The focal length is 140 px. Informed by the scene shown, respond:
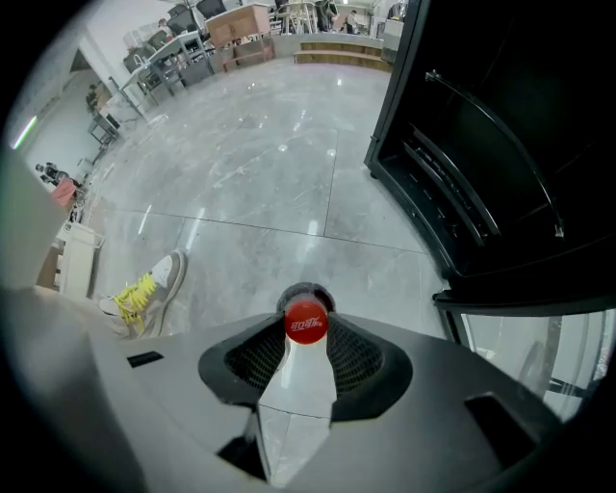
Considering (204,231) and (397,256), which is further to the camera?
(204,231)

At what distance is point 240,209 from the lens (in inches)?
13.62

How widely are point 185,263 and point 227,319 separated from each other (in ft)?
0.616

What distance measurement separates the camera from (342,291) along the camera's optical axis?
0.280m

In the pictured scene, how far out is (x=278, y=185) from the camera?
36.1cm

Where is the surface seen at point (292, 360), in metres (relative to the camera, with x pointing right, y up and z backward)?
(-0.033, -0.239, -0.245)

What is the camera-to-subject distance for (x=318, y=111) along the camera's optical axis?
46.7 cm

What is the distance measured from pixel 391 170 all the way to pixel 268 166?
32.6 cm

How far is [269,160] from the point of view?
1.281 ft

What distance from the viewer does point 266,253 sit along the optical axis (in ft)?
1.016

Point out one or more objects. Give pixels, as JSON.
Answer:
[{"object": "soda bottle", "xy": [296, 385]}, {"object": "red cap", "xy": [306, 324]}, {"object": "black fridge", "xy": [500, 134]}]

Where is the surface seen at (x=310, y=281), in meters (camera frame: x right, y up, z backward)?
(0.004, -0.080, -0.289)

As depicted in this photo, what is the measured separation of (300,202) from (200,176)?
36.7 centimetres

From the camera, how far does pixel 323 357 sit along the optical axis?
0.244 meters

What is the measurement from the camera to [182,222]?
1.139ft

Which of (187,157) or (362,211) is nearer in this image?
(362,211)

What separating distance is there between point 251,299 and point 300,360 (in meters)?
0.161

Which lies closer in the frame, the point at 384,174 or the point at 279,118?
the point at 384,174
